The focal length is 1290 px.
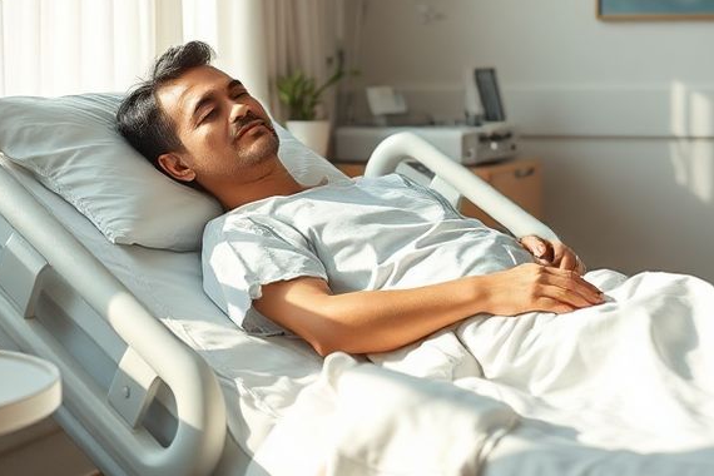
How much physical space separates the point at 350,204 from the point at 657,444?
35.0 inches

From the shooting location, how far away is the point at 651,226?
184 inches

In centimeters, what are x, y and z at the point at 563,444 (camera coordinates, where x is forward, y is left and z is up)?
(147, -23, -23)

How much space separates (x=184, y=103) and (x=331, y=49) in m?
2.51

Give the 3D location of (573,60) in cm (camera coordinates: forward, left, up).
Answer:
(468, -80, 65)

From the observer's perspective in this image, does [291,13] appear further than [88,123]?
Yes

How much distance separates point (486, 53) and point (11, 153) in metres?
2.91

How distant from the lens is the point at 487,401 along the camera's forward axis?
1.51m

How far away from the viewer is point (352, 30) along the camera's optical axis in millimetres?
4939

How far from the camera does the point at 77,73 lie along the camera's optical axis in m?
3.08

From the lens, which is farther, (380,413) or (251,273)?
(251,273)

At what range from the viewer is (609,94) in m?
4.64

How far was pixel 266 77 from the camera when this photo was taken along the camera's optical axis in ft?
12.7

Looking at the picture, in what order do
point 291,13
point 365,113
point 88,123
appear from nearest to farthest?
point 88,123 → point 291,13 → point 365,113

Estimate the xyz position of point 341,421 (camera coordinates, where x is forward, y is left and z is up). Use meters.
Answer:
(1.49, 0.02, -0.21)

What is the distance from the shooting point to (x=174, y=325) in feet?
6.36

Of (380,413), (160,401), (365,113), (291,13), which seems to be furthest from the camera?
(365,113)

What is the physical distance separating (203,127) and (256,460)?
0.82 m

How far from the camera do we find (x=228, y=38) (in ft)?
12.3

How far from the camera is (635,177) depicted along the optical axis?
4.67 metres

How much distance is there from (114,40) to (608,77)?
2.09m

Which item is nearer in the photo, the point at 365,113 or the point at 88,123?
the point at 88,123

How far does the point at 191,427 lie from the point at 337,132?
2.74 metres
